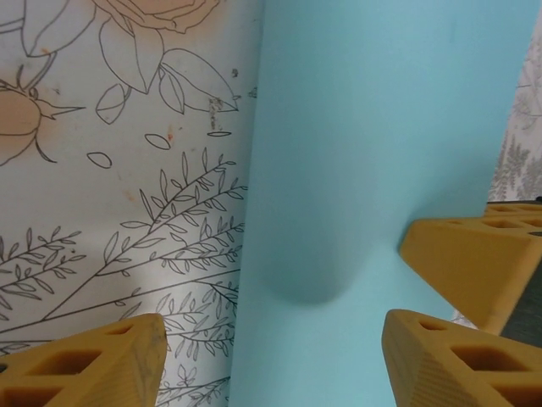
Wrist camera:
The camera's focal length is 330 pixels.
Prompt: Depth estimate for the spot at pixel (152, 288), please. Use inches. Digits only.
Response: 4.0

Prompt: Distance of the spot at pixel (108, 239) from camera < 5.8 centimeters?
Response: No.

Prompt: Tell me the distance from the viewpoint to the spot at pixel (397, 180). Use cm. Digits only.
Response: 11.1

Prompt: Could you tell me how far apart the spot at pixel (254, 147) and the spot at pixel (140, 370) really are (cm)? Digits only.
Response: 6.8

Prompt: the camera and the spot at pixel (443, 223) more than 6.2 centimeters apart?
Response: Yes.

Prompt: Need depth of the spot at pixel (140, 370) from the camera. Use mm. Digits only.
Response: 78

